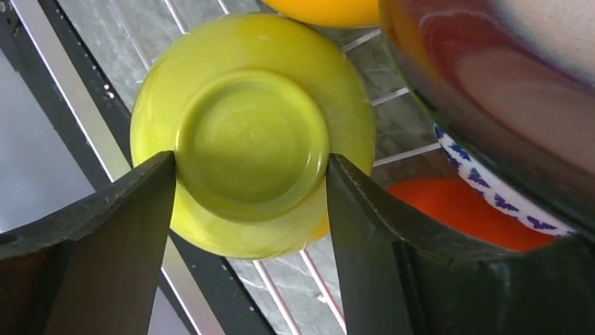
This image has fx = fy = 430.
Q: Is the lime bowl at <251, 137> on the gripper's line, within 3 centimetres? Answer in JSON.
A: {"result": true}
